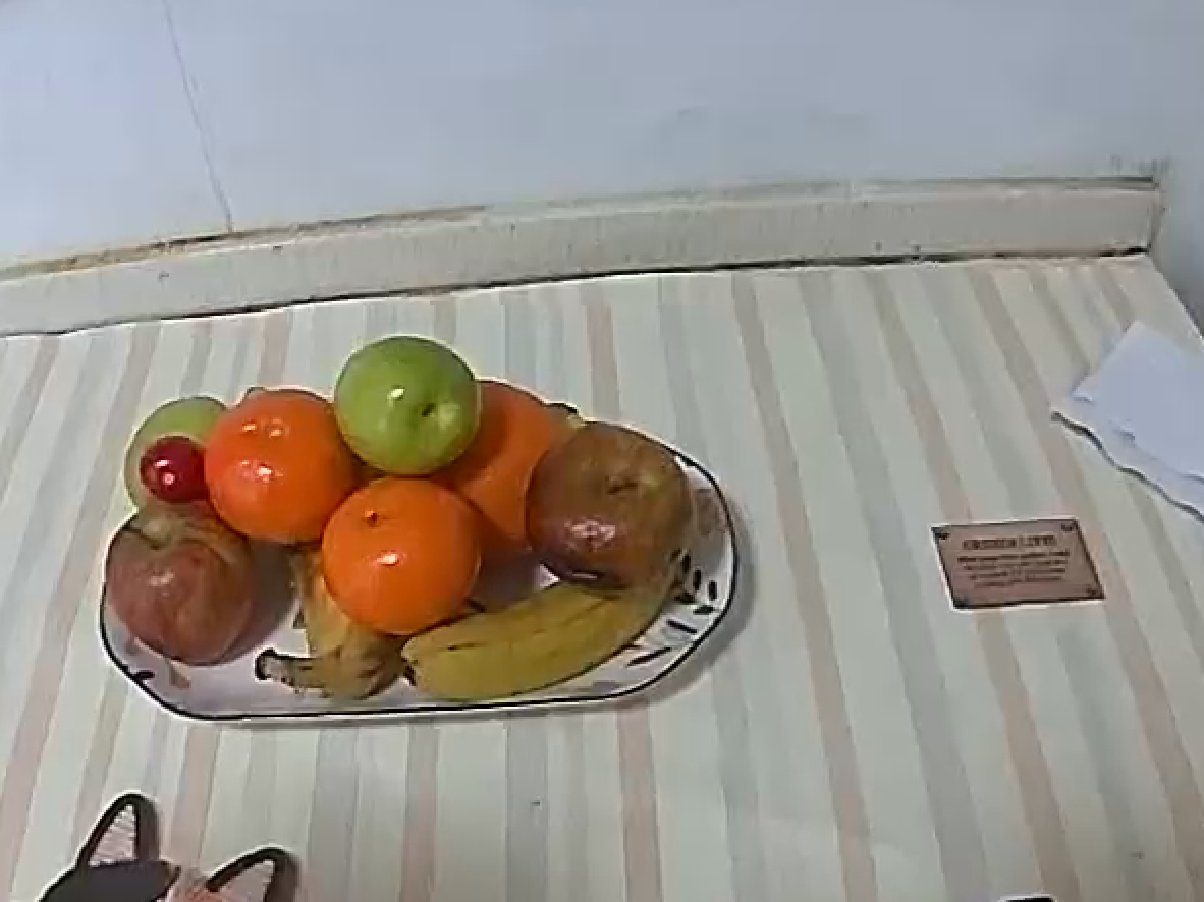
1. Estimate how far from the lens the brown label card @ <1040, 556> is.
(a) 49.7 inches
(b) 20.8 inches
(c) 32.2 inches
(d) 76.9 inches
b
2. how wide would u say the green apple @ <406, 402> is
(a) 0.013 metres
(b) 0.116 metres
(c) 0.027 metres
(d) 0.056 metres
d
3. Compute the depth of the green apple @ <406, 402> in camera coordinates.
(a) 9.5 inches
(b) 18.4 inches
b
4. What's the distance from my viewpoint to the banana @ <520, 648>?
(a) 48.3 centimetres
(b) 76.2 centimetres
a
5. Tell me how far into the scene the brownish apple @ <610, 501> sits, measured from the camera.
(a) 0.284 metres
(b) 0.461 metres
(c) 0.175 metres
b
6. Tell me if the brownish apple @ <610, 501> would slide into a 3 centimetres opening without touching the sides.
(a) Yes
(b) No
b
